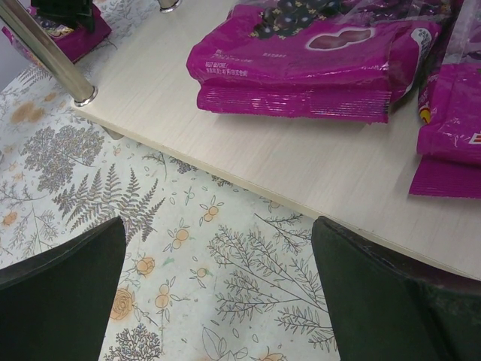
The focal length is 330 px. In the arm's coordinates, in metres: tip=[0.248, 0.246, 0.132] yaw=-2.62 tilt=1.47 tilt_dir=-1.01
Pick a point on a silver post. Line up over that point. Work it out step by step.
Silver post: at (82, 95)
Going straight down, the gripper lands at: (276, 294)
Gap right in the picture: about -0.175 m
Gap up in the picture: about 0.205 m
Picture right, in the arm's axes = (cos(yaw), sin(yaw)) = (cos(-2.62), sin(-2.62)) = (-0.867, -0.498)
Picture up, in the arm's axes = (-sin(yaw), cos(yaw)) = (0.498, -0.867)
Move = gap right * picture right + gap up * picture up = -0.175 * (-0.867, -0.498) + 0.205 * (0.498, -0.867) = (0.254, -0.091) m
Goal = tip + move = (0.248, 0.246) + (0.254, -0.091) = (0.502, 0.155) m
Length of the move = sqrt(0.254^2 + (-0.091)^2) = 0.270 m
Lined up to begin with (within 0.02 m)? 0.270 >= 0.02, so no
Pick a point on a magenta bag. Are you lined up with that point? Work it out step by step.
Magenta bag: at (304, 58)
Going straight down, the gripper lands at: (276, 294)
Gap right in the picture: about 0.053 m
Gap up in the picture: about 0.101 m
Picture right, in the arm's axes = (cos(yaw), sin(yaw)) = (cos(-2.62), sin(-2.62)) = (-0.867, -0.498)
Picture up, in the arm's axes = (-sin(yaw), cos(yaw)) = (0.498, -0.867)
Move = gap right * picture right + gap up * picture up = 0.053 * (-0.867, -0.498) + 0.101 * (0.498, -0.867) = (0.004, -0.114) m
Goal = tip + move = (0.248, 0.246) + (0.004, -0.114) = (0.252, 0.132) m
Length of the move = sqrt(0.004^2 + (-0.114)^2) = 0.114 m
Lined up (within 0.02 m)? 0.114 >= 0.02, so no
